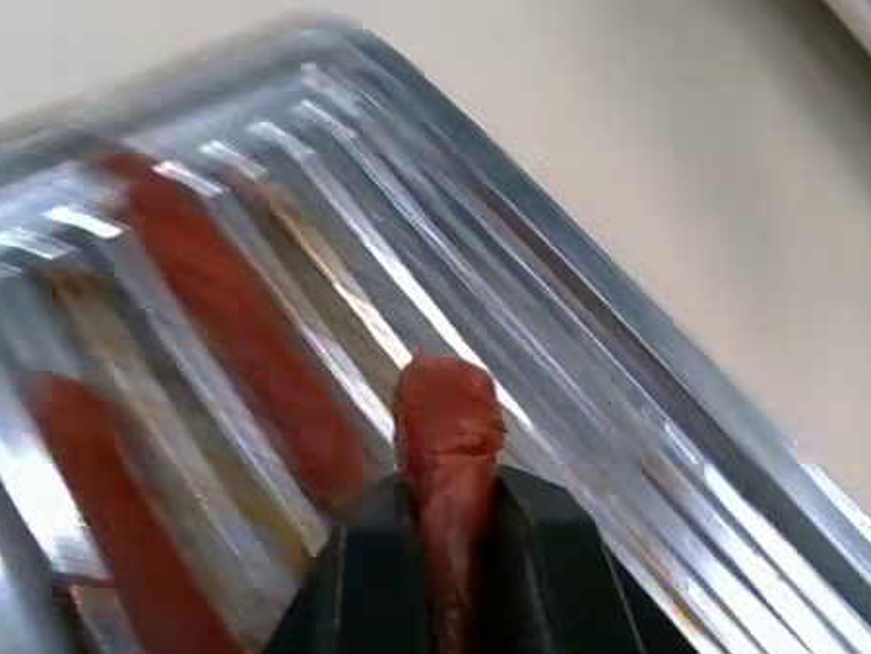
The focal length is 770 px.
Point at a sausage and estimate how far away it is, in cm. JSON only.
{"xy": [150, 567], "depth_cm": 13.3}
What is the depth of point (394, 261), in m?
0.170
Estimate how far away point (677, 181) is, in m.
0.195
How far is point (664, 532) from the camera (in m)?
0.148
